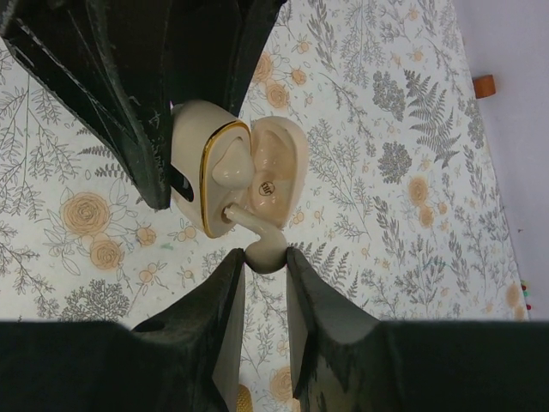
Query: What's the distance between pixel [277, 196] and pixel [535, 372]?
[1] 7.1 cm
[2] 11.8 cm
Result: [2]
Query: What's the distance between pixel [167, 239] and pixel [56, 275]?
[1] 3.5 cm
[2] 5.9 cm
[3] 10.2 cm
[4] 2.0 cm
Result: [3]
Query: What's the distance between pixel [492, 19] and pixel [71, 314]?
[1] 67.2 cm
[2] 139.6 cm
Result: [1]
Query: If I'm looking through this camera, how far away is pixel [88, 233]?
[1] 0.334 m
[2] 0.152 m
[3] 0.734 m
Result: [1]
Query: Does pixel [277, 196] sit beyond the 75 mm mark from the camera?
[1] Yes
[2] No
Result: [1]
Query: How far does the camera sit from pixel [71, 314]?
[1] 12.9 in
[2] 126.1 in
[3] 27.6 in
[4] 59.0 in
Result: [1]
